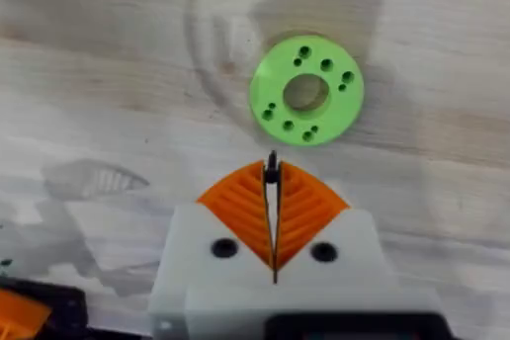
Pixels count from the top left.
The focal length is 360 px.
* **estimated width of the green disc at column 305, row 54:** 88 millimeters
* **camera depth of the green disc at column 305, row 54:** 276 millimeters
